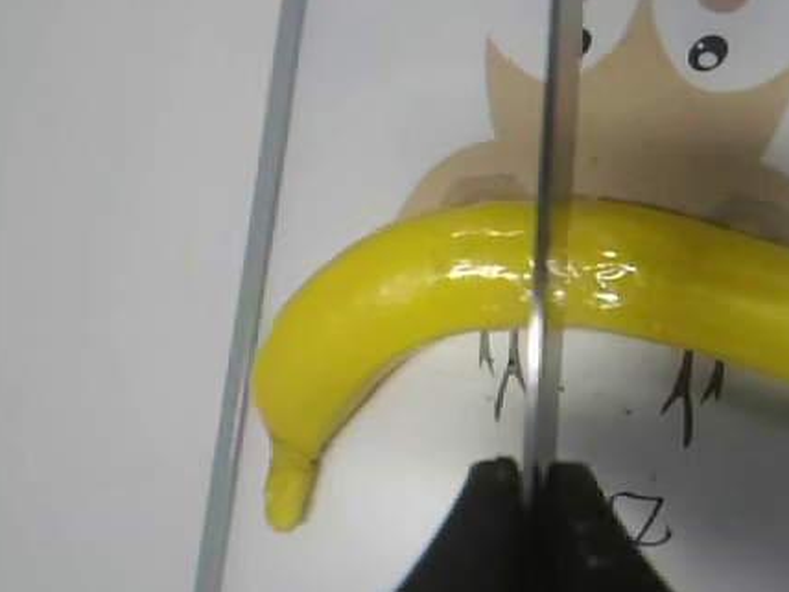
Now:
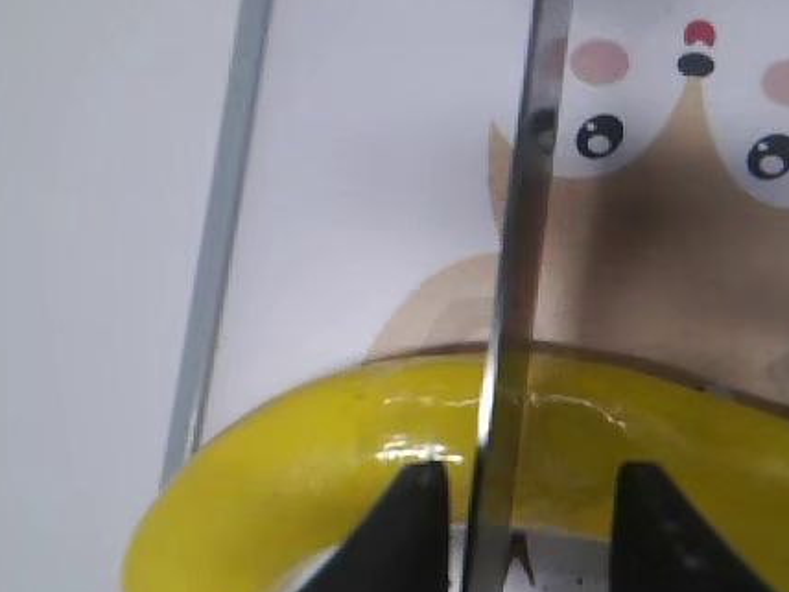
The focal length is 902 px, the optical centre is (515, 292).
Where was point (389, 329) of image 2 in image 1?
[411, 201]
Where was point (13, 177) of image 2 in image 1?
[128, 96]
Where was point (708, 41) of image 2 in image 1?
out of view
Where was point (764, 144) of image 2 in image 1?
[701, 44]
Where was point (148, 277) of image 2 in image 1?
[233, 168]
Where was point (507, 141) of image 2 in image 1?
[505, 49]
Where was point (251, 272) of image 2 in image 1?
[312, 159]
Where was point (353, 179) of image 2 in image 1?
[387, 84]
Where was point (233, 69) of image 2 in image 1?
[293, 3]
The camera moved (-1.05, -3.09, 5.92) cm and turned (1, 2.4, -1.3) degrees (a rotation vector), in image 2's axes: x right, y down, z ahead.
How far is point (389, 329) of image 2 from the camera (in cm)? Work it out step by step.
Same point in image 1: (411, 201)
Lens distortion: small
Without the rotation = (411, 201) rotated by (-1, -2.4, 1.3) degrees = (375, 214)
Disparity in y = 214 − 329 = -115 px
Pixels from centre = 214 − 292 = -78 px
Depth = (focal length × move down − pixels from centre × move ahead) ÷ disparity = (902 × (-3.09) − (-78) × 5.92) ÷ (-115) = (-2787.18 − (-461.76)) ÷ (-115) = -2325.42 ÷ (-115) = 20.2 cm
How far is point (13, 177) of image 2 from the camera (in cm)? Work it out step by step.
Same point in image 1: (128, 96)
Lens distortion: small
Without the rotation = (128, 96) rotated by (-1, -2.4, 1.3) degrees = (88, 100)
Disparity in y = 100 − 177 = -77 px
Pixels from centre = 100 − 292 = -192 px
Depth = (focal length × move down − pixels from centre × move ahead) ÷ disparity = (902 × (-3.09) − (-192) × 5.92) ÷ (-77) = (-2787.18 − (-1136.64)) ÷ (-77) = -1650.54 ÷ (-77) = 21.4 cm
